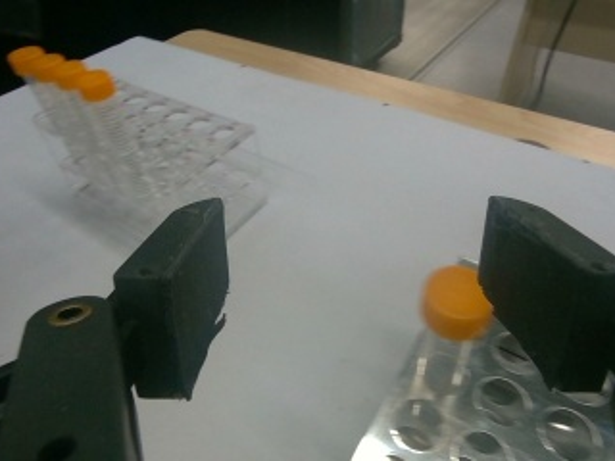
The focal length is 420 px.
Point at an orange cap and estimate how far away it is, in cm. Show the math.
Location: (456, 308)
Edge pixels: (457, 266), (457, 339)
Size in pixels = 339 - 266 = 73 px
Real size ~ 2.2 cm
Depth = focal length * real size / size in pixels = 420 * 2.2 / 73 = 12.7 cm
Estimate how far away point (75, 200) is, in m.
0.36
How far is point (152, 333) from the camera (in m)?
0.07
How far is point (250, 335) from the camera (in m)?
0.26
